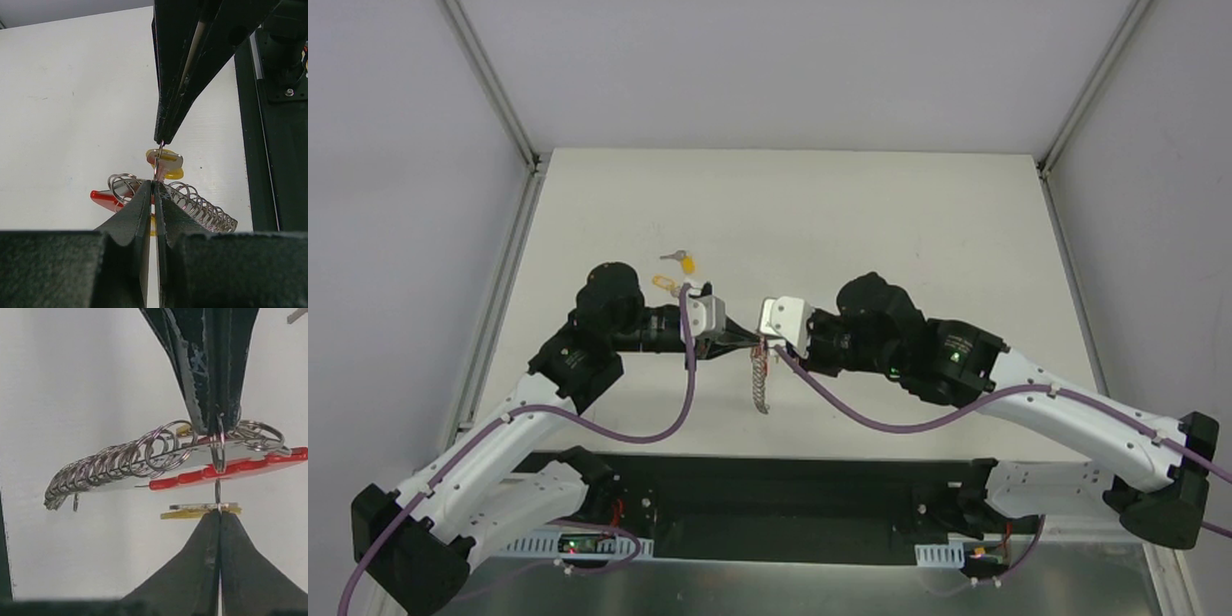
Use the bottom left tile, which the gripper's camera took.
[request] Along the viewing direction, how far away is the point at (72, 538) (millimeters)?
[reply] 374
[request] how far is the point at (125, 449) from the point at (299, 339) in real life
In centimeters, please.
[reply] 31.7
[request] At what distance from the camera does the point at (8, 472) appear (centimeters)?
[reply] 37.3
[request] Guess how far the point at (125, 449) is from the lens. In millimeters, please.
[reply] 204
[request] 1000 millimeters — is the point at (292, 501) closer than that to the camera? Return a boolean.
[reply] True
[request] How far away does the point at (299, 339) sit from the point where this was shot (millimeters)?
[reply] 448
